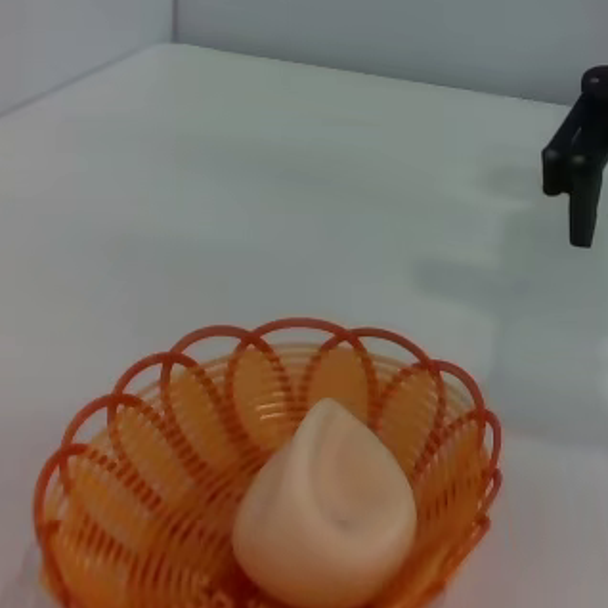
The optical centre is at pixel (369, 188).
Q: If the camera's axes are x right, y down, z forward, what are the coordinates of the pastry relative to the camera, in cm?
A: (-1.4, 9.7, 34.7)
